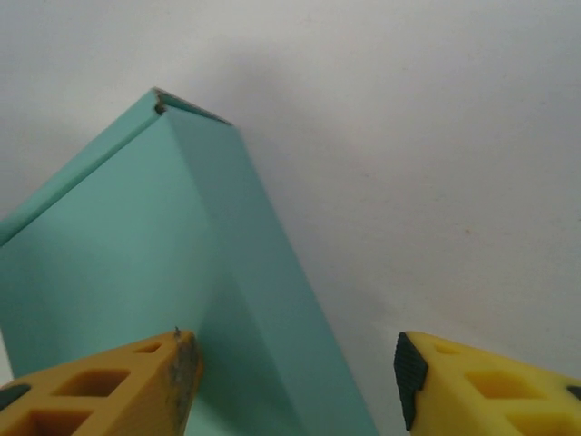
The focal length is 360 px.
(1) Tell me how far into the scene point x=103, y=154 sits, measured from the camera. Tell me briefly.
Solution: Seen from the camera, point x=103, y=154 lies at a depth of 10.6 cm.
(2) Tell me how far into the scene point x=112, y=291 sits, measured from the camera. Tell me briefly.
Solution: Seen from the camera, point x=112, y=291 lies at a depth of 10.9 cm.
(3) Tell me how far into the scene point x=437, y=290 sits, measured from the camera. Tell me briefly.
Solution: Seen from the camera, point x=437, y=290 lies at a depth of 10.9 cm.
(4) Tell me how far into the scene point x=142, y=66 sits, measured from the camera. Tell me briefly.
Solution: Seen from the camera, point x=142, y=66 lies at a depth of 15.4 cm.
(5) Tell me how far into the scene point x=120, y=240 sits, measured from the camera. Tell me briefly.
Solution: Seen from the camera, point x=120, y=240 lies at a depth of 10.6 cm.
